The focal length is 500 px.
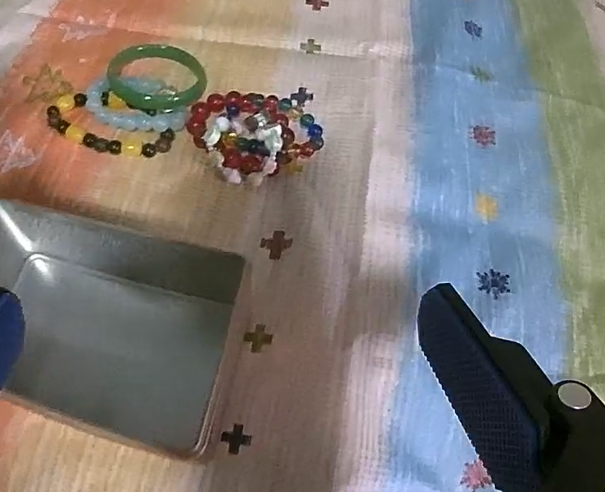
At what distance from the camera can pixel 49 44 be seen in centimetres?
34.0

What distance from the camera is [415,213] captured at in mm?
309

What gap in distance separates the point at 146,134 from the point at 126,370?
162mm

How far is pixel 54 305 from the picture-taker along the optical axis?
253mm

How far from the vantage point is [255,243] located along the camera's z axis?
11.53 inches

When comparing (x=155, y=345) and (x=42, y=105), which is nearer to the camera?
(x=155, y=345)

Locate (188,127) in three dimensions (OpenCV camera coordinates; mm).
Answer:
(-76, -79, 322)

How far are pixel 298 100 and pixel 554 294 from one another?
22.0 centimetres

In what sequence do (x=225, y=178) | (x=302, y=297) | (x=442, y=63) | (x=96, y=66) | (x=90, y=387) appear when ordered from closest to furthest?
(x=90, y=387) → (x=302, y=297) → (x=225, y=178) → (x=96, y=66) → (x=442, y=63)

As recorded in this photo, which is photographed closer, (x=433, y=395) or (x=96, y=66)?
(x=433, y=395)

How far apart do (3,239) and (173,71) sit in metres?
0.182

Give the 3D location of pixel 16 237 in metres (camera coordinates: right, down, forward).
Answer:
(-0.154, 0.000, 0.240)

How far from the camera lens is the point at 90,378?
9.51 inches

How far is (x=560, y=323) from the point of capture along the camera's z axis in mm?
286

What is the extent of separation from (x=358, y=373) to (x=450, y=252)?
9.8 cm

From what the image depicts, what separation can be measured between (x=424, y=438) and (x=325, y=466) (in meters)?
0.053

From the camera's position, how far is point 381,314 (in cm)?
27.1

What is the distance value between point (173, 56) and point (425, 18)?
219 millimetres

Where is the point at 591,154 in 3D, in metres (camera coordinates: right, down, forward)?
(0.236, -0.062, 0.350)

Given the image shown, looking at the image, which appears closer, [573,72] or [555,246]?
[555,246]

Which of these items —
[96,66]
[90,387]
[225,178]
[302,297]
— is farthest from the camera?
[96,66]

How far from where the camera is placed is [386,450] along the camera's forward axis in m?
0.238

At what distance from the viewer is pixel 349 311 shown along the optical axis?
0.891 feet
